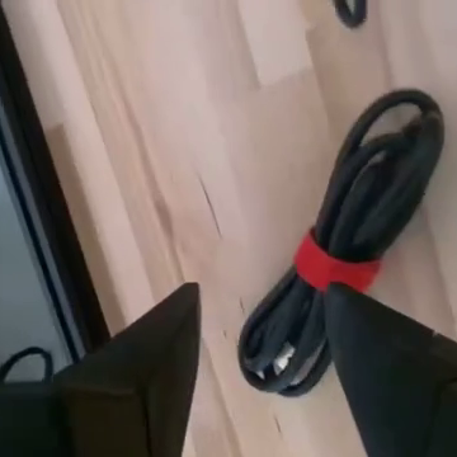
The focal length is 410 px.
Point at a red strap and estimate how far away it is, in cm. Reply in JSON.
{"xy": [323, 271], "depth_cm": 14.1}
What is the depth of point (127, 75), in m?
0.194
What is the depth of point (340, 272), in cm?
13.9
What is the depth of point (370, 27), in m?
0.140
